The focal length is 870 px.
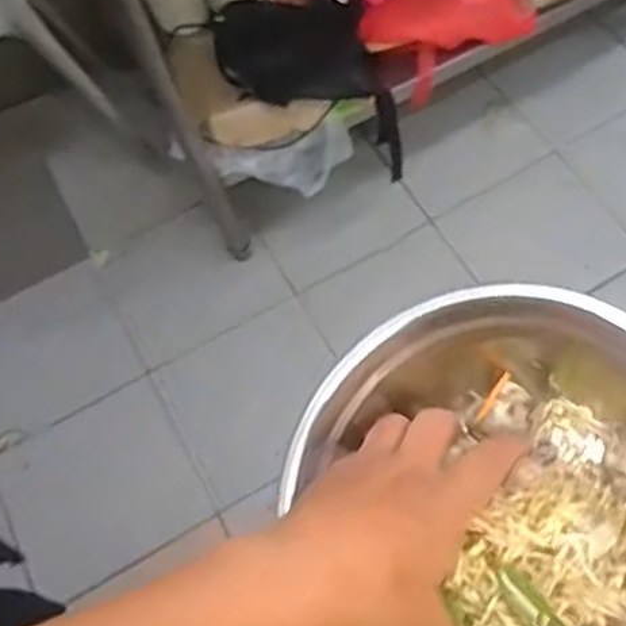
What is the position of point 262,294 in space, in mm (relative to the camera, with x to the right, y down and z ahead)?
(-97, -40, 1797)

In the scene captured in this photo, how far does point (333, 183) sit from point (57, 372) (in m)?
0.62

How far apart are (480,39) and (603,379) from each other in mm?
1123

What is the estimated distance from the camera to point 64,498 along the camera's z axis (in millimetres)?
1628

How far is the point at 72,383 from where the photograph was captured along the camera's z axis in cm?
166.4

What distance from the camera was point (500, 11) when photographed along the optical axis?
5.379ft

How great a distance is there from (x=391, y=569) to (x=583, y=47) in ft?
5.83

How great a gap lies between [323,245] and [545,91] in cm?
61.3

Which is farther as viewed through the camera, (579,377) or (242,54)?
(242,54)

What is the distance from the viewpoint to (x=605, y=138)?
5.865 ft

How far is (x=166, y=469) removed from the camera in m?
1.62

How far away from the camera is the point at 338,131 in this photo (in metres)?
1.57

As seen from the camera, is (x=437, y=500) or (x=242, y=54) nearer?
(x=437, y=500)

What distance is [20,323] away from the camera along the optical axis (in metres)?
1.75

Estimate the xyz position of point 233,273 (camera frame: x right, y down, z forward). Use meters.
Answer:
(-0.153, -0.079, 1.755)

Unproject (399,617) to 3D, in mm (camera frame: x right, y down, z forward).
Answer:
(42, 142, 416)

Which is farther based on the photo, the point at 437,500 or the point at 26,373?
the point at 26,373

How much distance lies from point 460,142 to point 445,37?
0.934 ft

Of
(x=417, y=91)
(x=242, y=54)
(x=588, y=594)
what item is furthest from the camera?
(x=417, y=91)

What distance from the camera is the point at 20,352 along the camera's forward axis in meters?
1.72

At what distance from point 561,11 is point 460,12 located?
21.6 cm

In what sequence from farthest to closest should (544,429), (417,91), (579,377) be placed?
(417,91) > (579,377) > (544,429)

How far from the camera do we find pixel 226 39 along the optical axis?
1575mm
